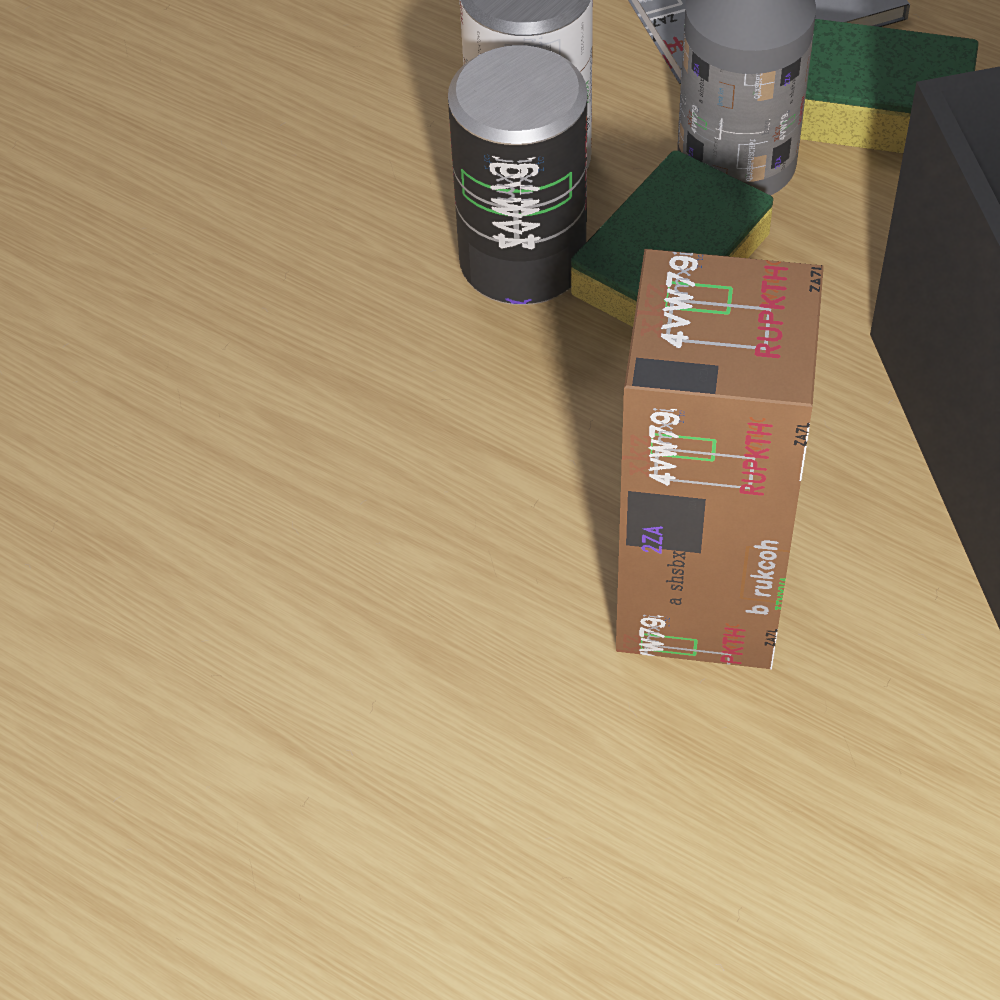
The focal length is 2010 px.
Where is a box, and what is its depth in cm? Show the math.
Pixel: (713, 453)
Endpoints: (622, 451), (802, 467)
Apparent size = sqrt((802 - 622)**2 + (467 - 451)**2) = 181 px
Actual size ~ 7.0 cm
Distance = focal length * actual size / apparent size = 2010 * 7.0 / 181 = 77.7 cm
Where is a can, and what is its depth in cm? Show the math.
Pixel: (519, 172)
Endpoints: (518, 45), (518, 304)
Apparent size = 304 - 45 = 259 px
Actual size ~ 13.2 cm
Distance = focal length * actual size / apparent size = 2010 * 13.2 / 259 = 102.4 cm
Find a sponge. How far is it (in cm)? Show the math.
Pixel: (873, 81)
Endpoints: (881, 149), (897, 29)
Apparent size = sqrt((897 - 881)**2 + (149 - 29)**2) = 121 px
Actual size ~ 6.7 cm
Distance = focal length * actual size / apparent size = 2010 * 6.7 / 121 = 111.3 cm
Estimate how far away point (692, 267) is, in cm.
78.4
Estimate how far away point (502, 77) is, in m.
0.951
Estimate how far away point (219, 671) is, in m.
0.908
